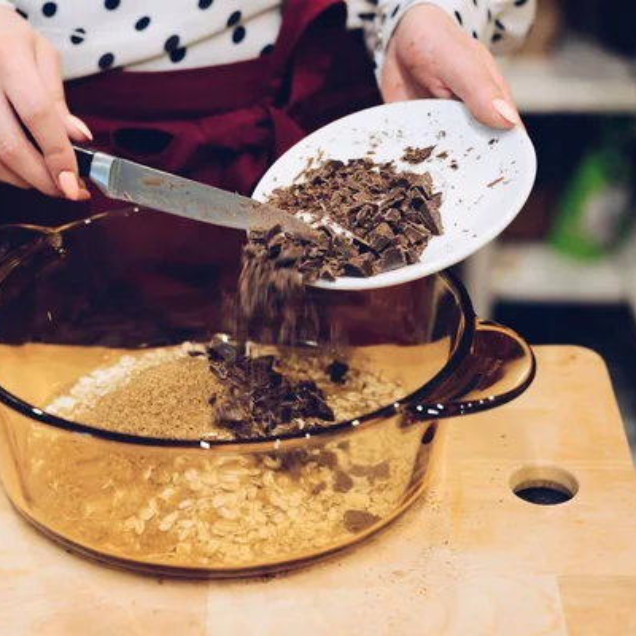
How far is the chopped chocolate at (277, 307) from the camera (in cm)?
78.4
